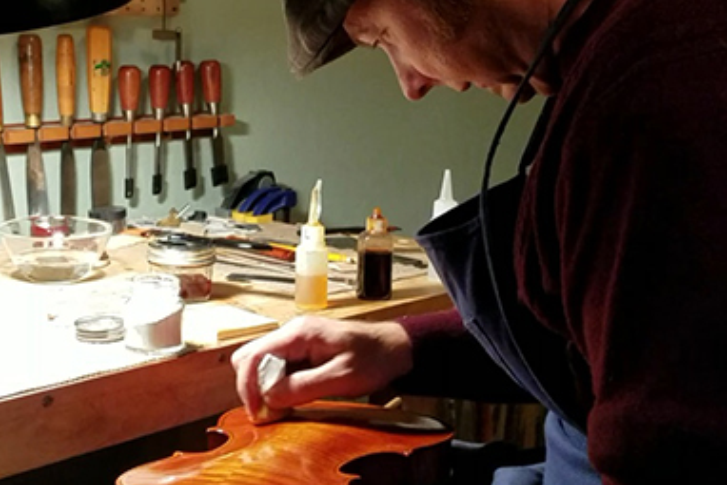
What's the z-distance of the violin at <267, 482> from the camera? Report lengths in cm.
around 139 cm
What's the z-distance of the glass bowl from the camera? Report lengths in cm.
around 192 cm
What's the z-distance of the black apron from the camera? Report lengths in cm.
around 126 cm
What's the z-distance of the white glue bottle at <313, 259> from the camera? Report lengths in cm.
around 179 cm
